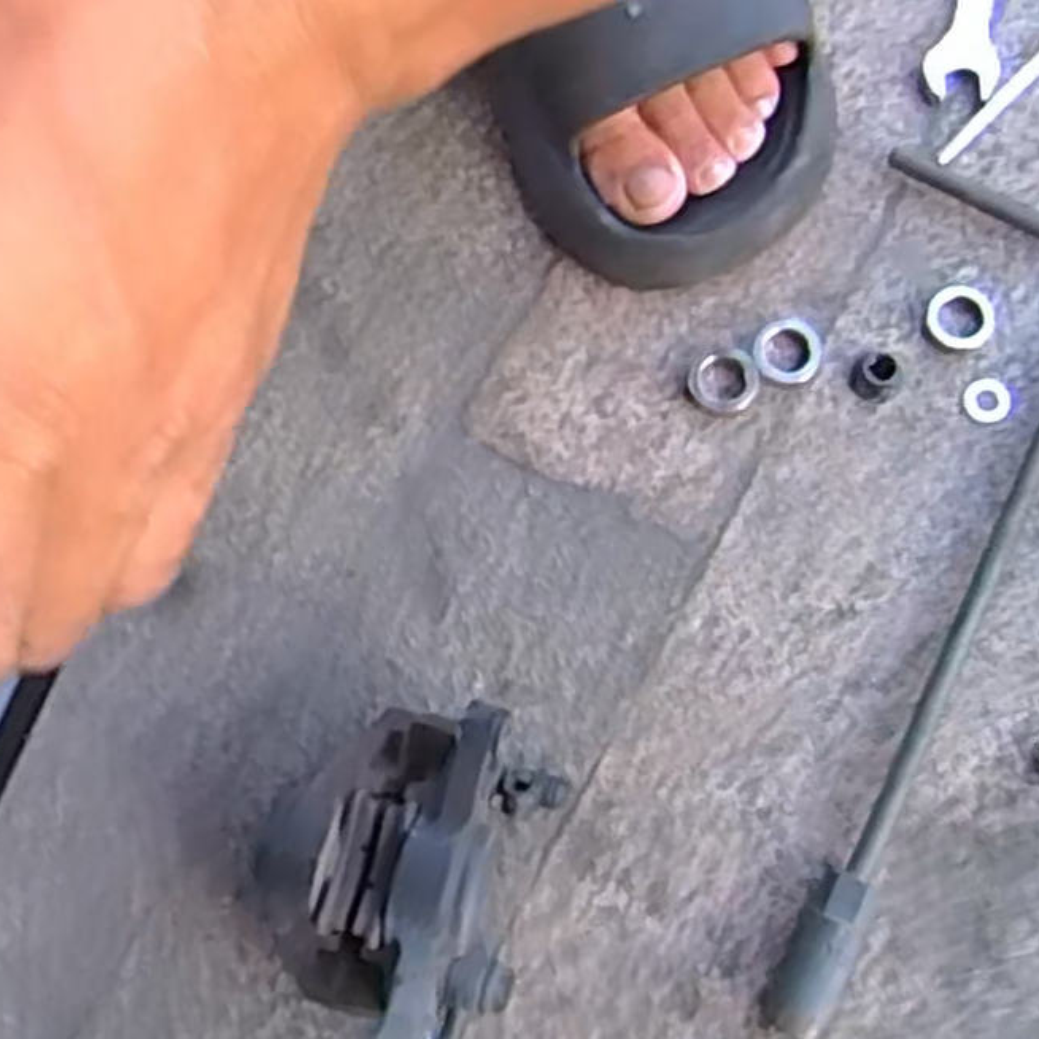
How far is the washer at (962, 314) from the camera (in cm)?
43.2
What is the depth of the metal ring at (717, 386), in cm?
42.4
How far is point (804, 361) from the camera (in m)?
0.424
